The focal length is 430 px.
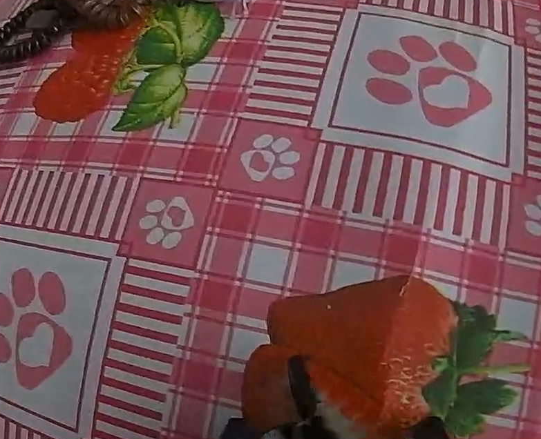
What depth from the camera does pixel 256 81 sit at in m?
0.15

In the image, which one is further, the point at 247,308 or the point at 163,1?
the point at 163,1

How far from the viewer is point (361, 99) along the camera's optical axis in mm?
146

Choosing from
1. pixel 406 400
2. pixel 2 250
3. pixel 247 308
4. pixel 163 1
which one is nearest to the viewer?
pixel 406 400

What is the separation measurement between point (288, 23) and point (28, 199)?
12.4cm

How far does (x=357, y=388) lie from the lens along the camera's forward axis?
0.10 m

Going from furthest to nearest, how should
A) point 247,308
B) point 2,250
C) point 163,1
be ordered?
point 163,1 > point 2,250 > point 247,308

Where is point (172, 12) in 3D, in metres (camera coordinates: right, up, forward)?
(-0.046, 0.096, 0.175)

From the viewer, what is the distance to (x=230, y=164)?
144 mm

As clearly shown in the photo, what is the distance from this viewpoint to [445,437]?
87mm

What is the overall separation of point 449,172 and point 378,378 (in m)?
0.07

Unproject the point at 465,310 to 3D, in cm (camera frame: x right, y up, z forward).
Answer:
(6.0, -2.6, 11.9)

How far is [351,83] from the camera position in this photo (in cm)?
14.9

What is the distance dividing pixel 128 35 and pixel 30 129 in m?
0.06

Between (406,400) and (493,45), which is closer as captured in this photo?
(406,400)

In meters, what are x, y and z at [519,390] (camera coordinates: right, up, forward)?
(0.076, -0.050, 0.106)

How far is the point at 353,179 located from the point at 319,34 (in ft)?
0.22

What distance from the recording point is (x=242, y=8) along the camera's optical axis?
17.1 cm

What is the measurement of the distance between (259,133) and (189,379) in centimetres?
8.4

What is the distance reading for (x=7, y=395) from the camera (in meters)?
0.13

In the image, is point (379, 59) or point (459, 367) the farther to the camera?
point (379, 59)

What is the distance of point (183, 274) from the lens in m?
0.13

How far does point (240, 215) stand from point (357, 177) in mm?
40
